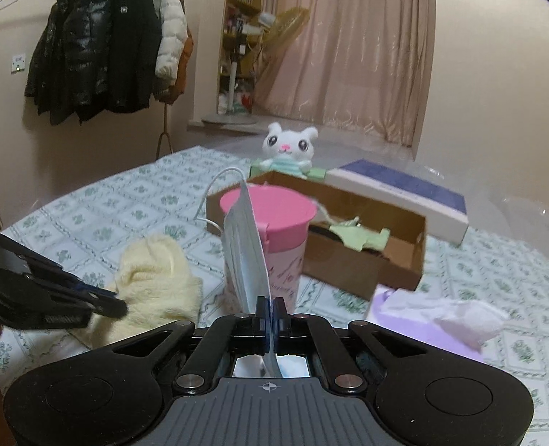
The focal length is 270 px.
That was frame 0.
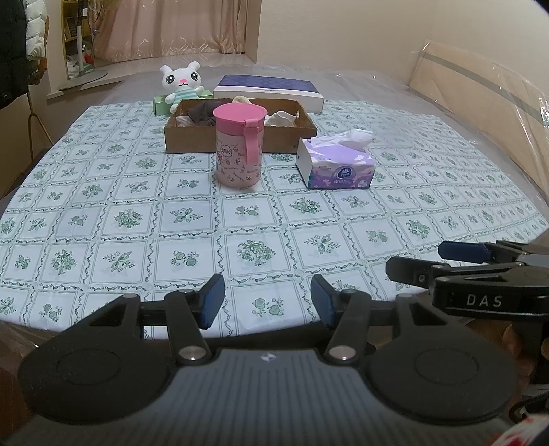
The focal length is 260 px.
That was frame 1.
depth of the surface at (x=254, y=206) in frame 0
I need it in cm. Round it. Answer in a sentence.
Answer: The camera is separated from the surface at (x=254, y=206) in frame 0 by 25 centimetres.
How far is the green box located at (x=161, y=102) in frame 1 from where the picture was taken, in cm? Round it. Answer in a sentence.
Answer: In camera coordinates, the green box located at (x=161, y=102) in frame 1 has a depth of 69 centimetres.
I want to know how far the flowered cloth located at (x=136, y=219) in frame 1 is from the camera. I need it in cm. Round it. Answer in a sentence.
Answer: The distance between the lens and the flowered cloth located at (x=136, y=219) in frame 1 is 38 centimetres.
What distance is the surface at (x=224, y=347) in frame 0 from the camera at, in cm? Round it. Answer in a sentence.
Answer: The depth of the surface at (x=224, y=347) in frame 0 is 8 centimetres.
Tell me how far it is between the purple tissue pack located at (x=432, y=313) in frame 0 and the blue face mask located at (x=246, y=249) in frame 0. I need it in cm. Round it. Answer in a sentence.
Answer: Taking depth into account, the purple tissue pack located at (x=432, y=313) in frame 0 and the blue face mask located at (x=246, y=249) in frame 0 are 18 centimetres apart.
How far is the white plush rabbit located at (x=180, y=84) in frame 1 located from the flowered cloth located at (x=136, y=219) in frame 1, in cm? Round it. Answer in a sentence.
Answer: The white plush rabbit located at (x=180, y=84) in frame 1 and the flowered cloth located at (x=136, y=219) in frame 1 sit about 48 centimetres from each other.
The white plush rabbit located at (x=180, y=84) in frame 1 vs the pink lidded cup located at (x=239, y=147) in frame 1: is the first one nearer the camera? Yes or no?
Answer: no
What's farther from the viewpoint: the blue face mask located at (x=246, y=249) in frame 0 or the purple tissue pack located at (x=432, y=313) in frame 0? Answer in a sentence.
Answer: Of the blue face mask located at (x=246, y=249) in frame 0 and the purple tissue pack located at (x=432, y=313) in frame 0, the more distant from the viewpoint is the purple tissue pack.
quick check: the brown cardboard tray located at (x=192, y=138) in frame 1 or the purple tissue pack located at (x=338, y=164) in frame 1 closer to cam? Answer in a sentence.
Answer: Of the two, the brown cardboard tray located at (x=192, y=138) in frame 1 and the purple tissue pack located at (x=338, y=164) in frame 1, the one nearest the camera is the purple tissue pack.
